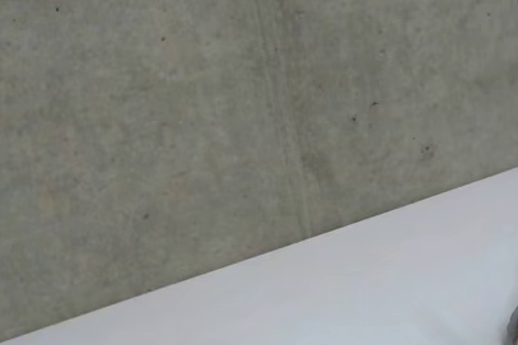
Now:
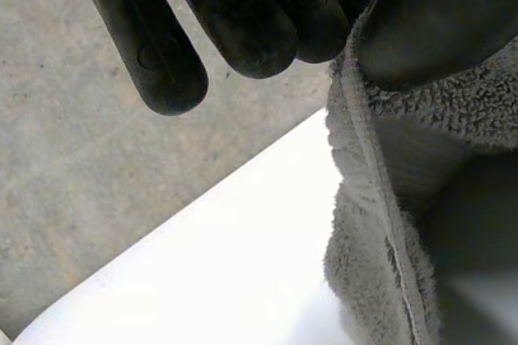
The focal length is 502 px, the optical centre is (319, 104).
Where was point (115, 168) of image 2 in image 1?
[9, 270]
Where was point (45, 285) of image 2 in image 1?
out of view
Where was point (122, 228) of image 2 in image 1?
out of view
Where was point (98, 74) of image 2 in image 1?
[29, 184]
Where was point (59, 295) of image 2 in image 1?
out of view
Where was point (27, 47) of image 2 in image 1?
out of view
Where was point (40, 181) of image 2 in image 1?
out of view
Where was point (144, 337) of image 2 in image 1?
out of view
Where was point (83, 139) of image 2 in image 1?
out of view
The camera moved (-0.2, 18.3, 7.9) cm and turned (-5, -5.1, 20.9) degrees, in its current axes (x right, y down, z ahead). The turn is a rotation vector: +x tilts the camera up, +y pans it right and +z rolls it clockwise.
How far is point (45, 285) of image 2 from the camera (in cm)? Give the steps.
In image 1: out of view, so can't triangulate
Depth by eye ≈ 55.0 cm
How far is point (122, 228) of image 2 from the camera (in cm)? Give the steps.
In image 1: out of view, so can't triangulate
Depth by eye ≈ 56.9 cm
